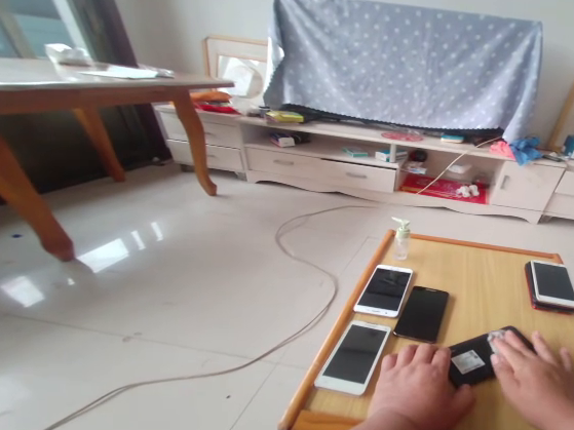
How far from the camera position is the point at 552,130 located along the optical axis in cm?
161.3

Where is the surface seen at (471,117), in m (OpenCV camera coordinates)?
(0.941, -0.712, 1.549)

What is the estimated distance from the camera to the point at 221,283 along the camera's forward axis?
147.7 cm

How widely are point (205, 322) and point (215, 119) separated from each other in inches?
61.75

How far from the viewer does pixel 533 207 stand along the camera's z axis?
1574 mm

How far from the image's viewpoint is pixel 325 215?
1921 mm

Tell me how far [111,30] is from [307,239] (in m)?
1.93

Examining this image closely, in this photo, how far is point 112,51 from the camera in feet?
8.18

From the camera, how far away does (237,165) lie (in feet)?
7.90

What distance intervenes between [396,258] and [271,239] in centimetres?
112.8

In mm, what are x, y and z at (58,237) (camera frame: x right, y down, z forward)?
(-810, 119, 1769)

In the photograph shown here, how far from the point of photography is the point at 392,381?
0.39 metres

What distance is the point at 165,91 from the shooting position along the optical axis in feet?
5.51

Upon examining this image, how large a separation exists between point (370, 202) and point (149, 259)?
1091mm

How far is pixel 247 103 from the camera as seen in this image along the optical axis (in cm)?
225.3

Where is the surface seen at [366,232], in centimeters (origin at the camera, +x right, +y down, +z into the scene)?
(38.2, 11.8, 165.2)
